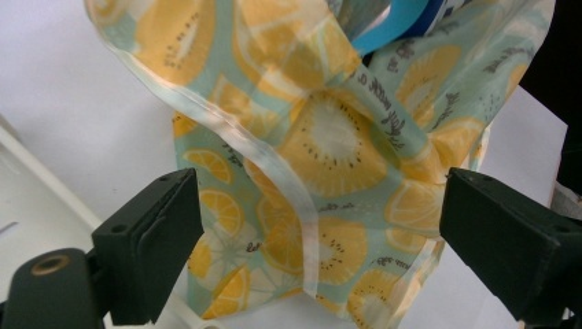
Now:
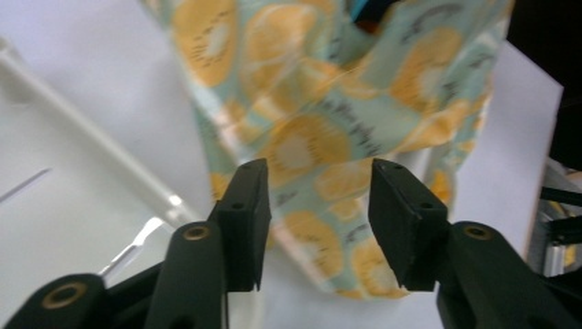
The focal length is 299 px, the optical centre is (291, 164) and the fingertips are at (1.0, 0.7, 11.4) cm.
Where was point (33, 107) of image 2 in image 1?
[3, 159]
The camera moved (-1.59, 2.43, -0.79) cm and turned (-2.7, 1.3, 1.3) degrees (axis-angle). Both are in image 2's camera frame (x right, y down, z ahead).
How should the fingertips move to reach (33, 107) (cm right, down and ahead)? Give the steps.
Match in image 1: (3, 159)
Lens distortion: small
Corrected for the turn = (3, 159) rotated by (2.7, -1.3, -1.3) degrees = (-11, 151)
Shift in x = -11 - 33 = -44 px
Pixels from centre = -11 - 291 = -302 px
Depth = (focal length · move right - pixels from centre · move ahead) / shift = (299 · (-1.59) - (-302) · (-0.79)) / (-44) = (-475.41 - 238.58) / (-44) = -713.99 / (-44) = 16.2 cm
Right of the camera = (x - centre x) · depth / focal length = (33 - 291) · 16.2 / 299 = -14.0 cm
Down from the camera = (y - centre y) · depth / focal length = (107 - 164) · 16.2 / 299 = -3.1 cm
Offset = (right, down, depth) - fingertips = (-14.0, -3.1, 16.2) - (1.0, 0.7, 11.4) = (-15.0, -3.8, 4.8) cm
Would the fingertips close on that exact spot? no
